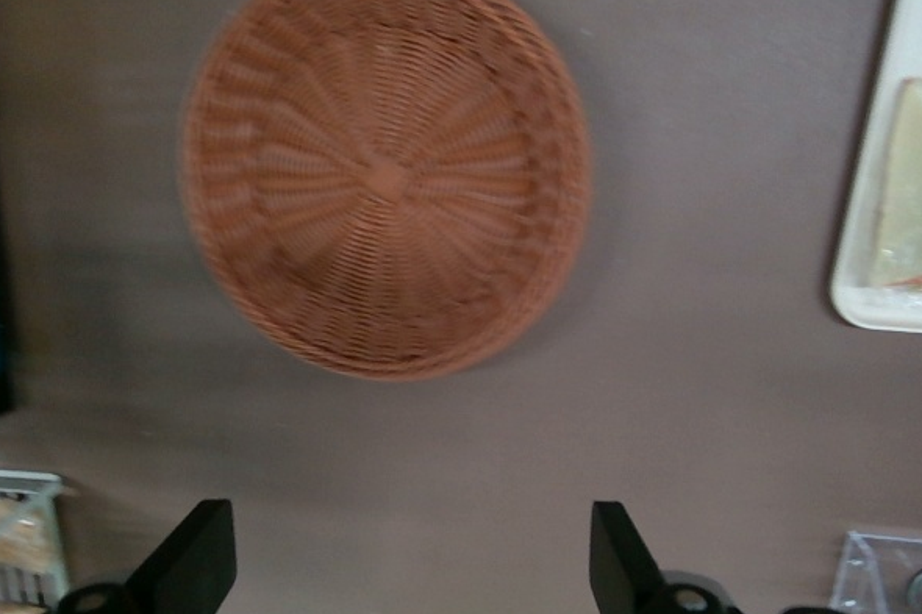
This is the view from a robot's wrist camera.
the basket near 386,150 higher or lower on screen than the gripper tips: higher
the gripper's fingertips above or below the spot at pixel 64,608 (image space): above
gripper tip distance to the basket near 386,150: 13.6 inches
